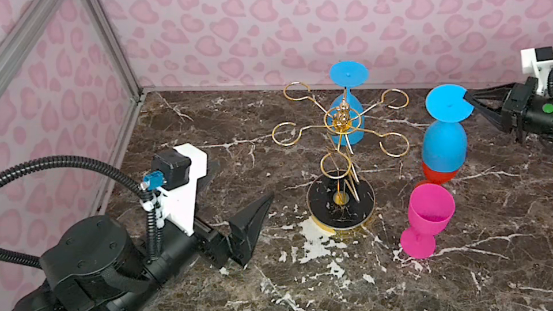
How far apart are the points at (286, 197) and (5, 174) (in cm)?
71.0
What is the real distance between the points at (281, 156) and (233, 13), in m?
0.382
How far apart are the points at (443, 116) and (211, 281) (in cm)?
57.1
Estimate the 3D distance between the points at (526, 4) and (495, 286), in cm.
67.4
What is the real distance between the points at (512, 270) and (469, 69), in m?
0.567
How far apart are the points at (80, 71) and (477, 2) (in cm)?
97.2
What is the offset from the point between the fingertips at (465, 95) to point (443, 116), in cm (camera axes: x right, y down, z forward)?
-3.9, 3.5, -0.9
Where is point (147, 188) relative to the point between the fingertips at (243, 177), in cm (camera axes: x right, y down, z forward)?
-6.6, -0.7, -13.8
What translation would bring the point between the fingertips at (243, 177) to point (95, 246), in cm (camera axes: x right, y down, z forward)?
-9.6, 3.7, -17.6
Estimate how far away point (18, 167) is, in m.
0.336
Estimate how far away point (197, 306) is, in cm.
85.2
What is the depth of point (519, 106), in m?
0.604
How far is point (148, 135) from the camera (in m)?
1.134
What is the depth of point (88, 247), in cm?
36.9
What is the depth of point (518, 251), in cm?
92.0
